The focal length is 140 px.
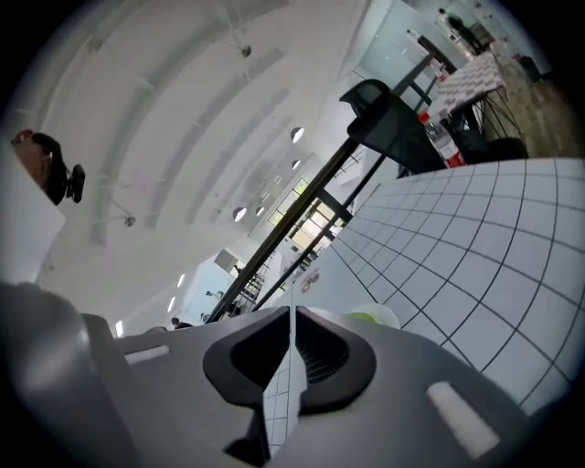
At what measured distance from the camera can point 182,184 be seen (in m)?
2.736

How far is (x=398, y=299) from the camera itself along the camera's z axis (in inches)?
8.55

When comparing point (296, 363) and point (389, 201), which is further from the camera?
point (389, 201)

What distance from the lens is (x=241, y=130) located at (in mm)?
3069

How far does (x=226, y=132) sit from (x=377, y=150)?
3727 millimetres

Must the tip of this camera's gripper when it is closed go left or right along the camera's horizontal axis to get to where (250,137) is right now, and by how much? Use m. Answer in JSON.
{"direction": "left", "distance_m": 1.271}

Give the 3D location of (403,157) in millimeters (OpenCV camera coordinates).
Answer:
(483, -346, 467)

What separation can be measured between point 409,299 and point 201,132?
3786 mm

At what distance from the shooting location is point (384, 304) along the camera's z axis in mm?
238

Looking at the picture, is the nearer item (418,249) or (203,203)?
(418,249)

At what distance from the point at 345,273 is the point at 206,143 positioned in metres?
3.787

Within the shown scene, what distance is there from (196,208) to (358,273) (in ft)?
15.515

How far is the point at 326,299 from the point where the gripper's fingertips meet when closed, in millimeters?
360

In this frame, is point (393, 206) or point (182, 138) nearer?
point (393, 206)

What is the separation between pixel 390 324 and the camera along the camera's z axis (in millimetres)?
197

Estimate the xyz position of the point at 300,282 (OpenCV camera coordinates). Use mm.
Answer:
(31, 232, 665)

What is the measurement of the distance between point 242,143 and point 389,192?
4323 mm

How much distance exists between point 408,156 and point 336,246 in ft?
1.734

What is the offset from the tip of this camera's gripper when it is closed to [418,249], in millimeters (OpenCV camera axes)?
(280, -25, 137)

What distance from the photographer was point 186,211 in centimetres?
344.1

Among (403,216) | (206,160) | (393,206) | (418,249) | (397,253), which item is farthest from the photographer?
(206,160)

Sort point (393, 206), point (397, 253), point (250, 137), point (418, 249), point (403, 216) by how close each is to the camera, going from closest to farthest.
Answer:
point (418, 249) → point (397, 253) → point (403, 216) → point (393, 206) → point (250, 137)

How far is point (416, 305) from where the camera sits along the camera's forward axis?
178mm

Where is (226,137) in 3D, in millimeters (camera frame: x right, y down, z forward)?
(-1716, -2501, 2870)

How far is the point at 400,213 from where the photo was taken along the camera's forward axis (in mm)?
361

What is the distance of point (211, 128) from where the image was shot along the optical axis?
2.345m

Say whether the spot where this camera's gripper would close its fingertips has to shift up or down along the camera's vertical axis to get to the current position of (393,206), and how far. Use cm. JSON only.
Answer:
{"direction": "up", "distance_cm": 15.8}
